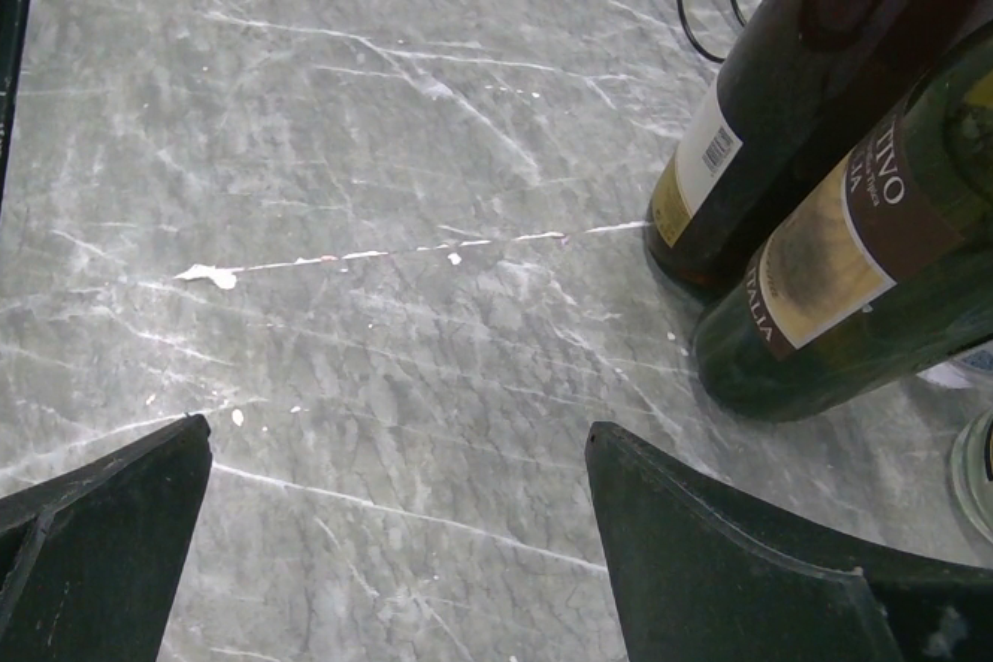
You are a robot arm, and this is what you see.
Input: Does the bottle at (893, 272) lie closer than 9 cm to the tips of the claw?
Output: nope
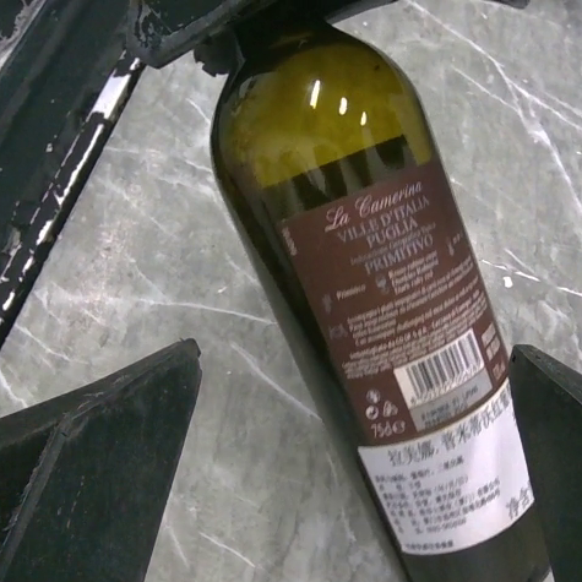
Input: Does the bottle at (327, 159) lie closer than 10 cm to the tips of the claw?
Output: yep
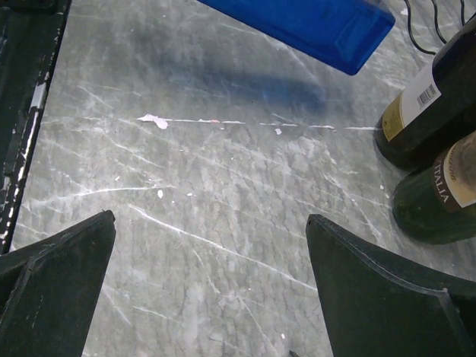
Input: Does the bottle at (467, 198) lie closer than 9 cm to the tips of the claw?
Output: nope
